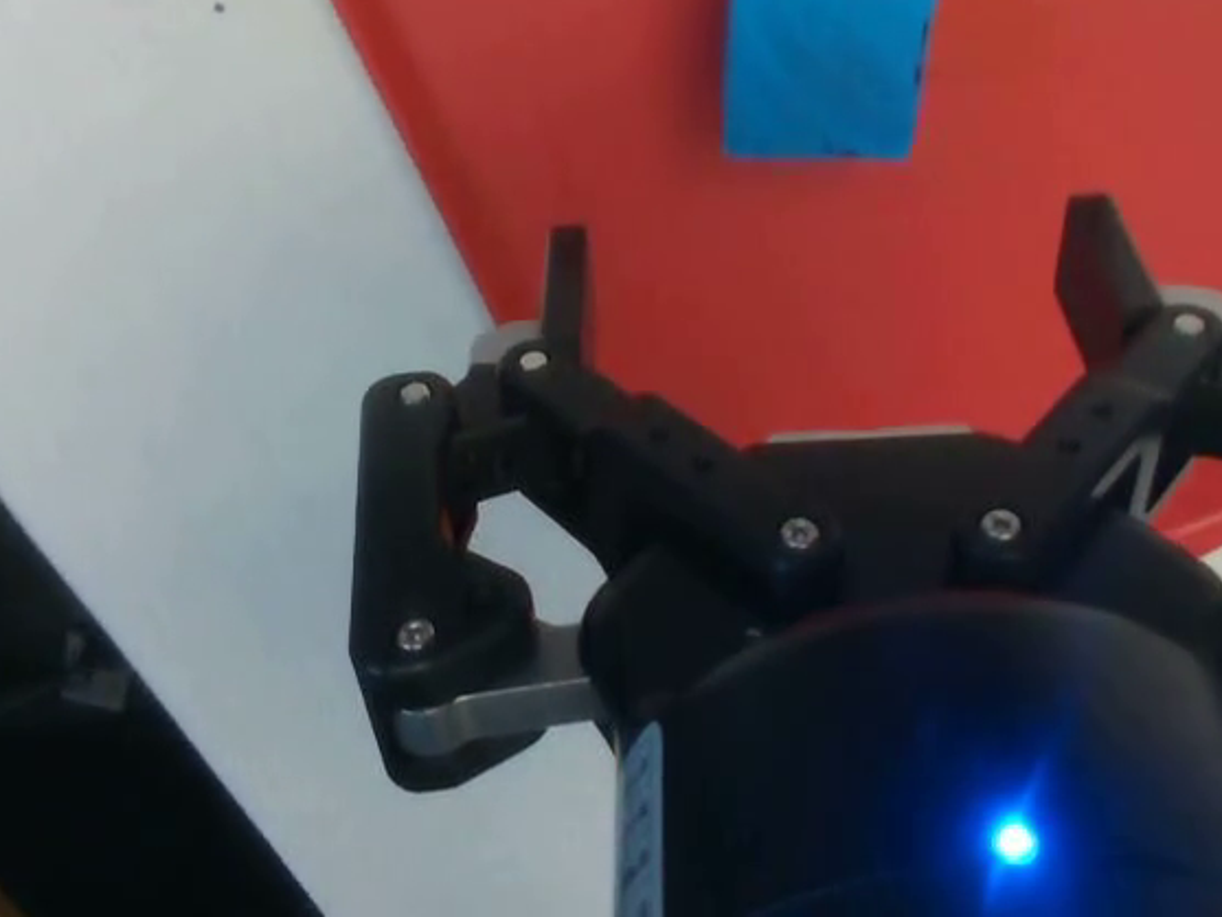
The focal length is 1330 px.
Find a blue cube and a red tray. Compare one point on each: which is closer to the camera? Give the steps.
Blue cube: pixel (830, 31), depth ~ 32.4 cm
Red tray: pixel (1159, 108), depth ~ 39.1 cm
Compare the depths: 32.4 < 39.1
Answer: blue cube
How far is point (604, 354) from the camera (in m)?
0.447
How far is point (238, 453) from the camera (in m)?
0.479
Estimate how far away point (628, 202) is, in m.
0.414
